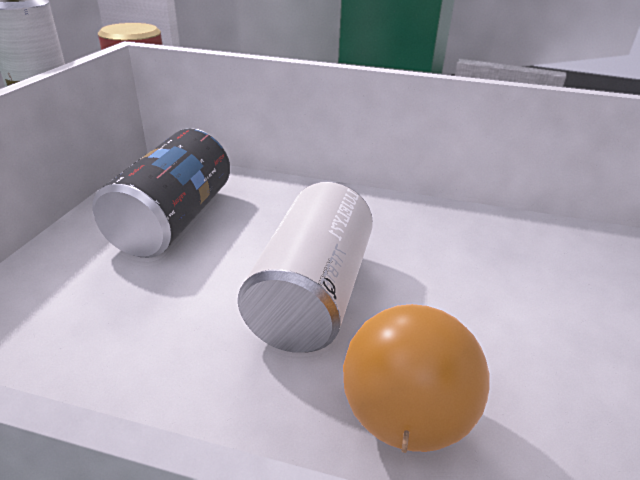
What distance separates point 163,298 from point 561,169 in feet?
1.188

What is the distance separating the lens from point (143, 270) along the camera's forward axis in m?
0.384

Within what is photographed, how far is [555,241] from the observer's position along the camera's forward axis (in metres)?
0.435

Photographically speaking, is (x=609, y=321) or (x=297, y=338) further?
(x=609, y=321)

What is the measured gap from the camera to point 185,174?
399 mm

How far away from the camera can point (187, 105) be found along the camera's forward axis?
511 millimetres

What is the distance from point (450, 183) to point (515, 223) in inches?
2.83

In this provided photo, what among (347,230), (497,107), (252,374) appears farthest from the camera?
(497,107)

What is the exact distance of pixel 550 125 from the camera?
0.430 m

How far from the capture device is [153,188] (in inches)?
14.49

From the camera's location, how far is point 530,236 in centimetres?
44.1

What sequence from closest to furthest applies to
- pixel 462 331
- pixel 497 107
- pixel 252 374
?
pixel 462 331, pixel 252 374, pixel 497 107

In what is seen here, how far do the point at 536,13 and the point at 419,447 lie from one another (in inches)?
175.47

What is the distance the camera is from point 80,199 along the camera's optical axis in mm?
463

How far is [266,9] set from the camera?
3.050 m

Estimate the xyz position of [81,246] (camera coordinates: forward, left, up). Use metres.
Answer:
(0.407, 0.198, -0.005)

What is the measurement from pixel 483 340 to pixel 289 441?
0.150 metres

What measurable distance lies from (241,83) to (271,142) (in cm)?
6.5

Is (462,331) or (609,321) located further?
(609,321)

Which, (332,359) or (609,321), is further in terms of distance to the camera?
(609,321)

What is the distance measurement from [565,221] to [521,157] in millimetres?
76

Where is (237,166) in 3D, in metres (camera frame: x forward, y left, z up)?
(0.537, 0.090, 0.080)

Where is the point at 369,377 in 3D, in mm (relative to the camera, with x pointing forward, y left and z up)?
(234, -24, -65)
